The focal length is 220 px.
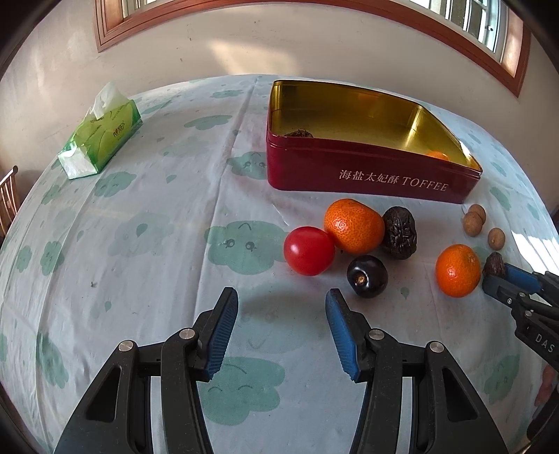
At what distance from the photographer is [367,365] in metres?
0.060

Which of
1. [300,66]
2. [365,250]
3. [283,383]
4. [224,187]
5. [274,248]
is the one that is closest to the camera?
[283,383]

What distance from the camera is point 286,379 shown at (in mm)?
102

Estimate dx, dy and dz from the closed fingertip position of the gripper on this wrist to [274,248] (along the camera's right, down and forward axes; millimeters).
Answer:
(-4, -26, 19)

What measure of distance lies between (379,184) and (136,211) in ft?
0.736

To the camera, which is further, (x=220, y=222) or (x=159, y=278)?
(x=220, y=222)

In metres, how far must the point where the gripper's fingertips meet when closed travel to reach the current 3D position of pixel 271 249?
0.032

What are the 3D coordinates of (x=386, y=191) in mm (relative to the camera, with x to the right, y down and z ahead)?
(98, -42, 178)

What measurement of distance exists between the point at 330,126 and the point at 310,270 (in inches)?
8.35

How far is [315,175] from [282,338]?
124 millimetres

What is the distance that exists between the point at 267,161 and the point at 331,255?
92 mm

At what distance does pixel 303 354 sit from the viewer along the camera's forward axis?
111mm

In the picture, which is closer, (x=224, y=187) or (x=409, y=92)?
(x=224, y=187)

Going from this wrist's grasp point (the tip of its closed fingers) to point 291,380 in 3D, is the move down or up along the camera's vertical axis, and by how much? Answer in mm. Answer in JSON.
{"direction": "down", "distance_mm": 46}

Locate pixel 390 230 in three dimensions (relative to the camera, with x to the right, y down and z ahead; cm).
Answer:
(7.2, -0.4, 12.9)

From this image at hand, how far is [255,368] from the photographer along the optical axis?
105 millimetres

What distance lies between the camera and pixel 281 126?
246 millimetres

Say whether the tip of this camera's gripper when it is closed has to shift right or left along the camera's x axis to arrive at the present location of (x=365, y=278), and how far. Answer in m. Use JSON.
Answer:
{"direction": "right", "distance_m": 0.050}

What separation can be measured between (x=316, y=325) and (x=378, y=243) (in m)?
0.065

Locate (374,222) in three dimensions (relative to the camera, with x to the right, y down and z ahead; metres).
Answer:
(0.059, -0.009, 0.125)

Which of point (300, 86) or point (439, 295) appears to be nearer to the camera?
point (439, 295)

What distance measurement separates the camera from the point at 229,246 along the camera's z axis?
150 mm

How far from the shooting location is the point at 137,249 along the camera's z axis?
146mm

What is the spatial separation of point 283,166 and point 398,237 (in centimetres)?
9.9

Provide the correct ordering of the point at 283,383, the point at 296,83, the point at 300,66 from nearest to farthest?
the point at 283,383 → the point at 296,83 → the point at 300,66

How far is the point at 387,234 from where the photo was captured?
0.131 m

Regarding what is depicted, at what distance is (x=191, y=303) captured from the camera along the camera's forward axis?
0.126 meters
